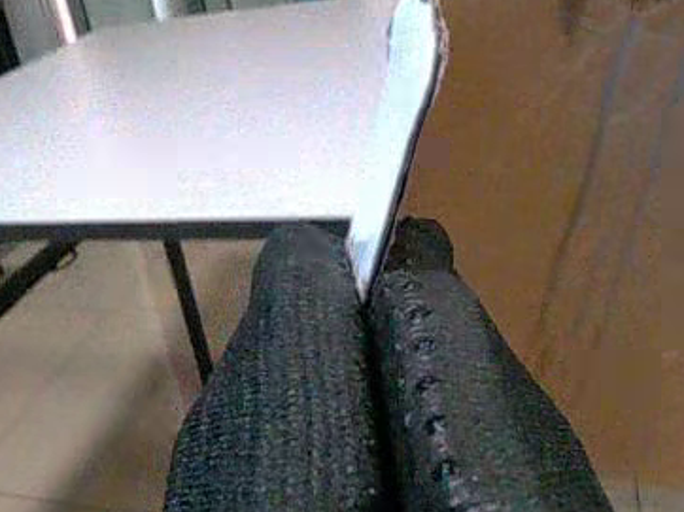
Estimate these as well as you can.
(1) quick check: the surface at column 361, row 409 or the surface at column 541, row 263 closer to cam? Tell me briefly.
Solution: Closer: the surface at column 361, row 409
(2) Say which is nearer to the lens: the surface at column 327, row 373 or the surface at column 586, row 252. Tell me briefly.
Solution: The surface at column 327, row 373 is the nearer one.
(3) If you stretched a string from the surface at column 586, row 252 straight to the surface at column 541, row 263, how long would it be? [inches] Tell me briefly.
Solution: 0.4 inches or so.
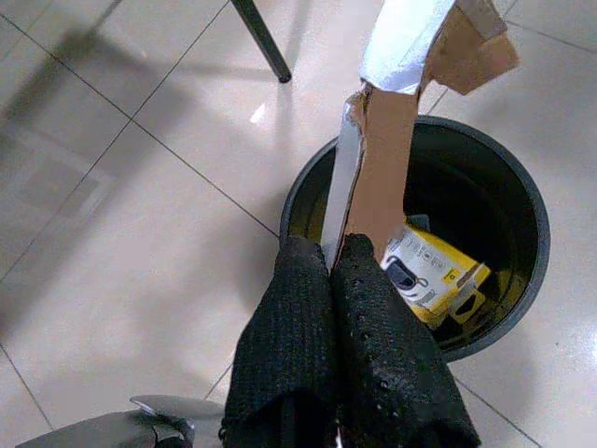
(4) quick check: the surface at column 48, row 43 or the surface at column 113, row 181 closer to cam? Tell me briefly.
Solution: Closer: the surface at column 113, row 181
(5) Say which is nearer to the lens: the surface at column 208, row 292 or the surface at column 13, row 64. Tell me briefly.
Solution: The surface at column 208, row 292 is the nearer one.
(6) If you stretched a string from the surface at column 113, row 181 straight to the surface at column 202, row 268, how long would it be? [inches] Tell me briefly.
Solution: 12.7 inches or so.
